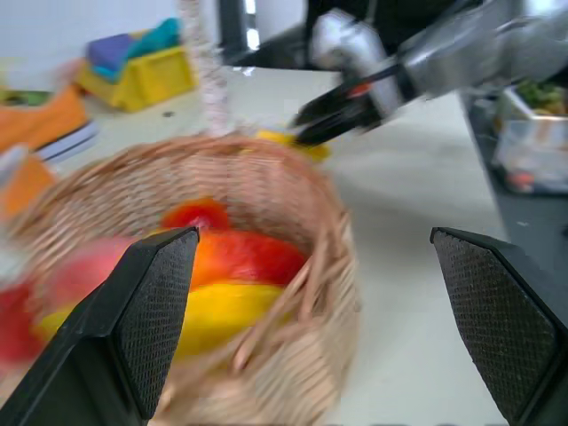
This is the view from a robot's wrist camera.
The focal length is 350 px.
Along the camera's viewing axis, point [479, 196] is 36 centimetres out.
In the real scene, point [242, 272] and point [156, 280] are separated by 14 centimetres, point to point.
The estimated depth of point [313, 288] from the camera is 14 centimetres.
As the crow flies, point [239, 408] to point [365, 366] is 12 centimetres.
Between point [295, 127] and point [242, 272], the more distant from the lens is point [295, 127].
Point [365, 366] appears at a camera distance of 22 centimetres.
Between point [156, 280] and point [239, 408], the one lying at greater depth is point [239, 408].
